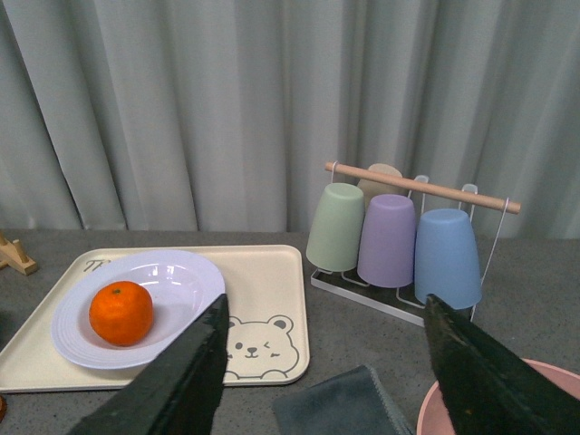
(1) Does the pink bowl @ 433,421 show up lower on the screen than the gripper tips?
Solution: yes
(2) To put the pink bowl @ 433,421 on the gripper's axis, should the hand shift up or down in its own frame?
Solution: down
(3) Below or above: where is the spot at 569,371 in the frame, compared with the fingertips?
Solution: below
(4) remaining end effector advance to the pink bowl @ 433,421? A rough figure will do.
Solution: 4 in
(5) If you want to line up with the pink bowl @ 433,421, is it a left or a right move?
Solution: right
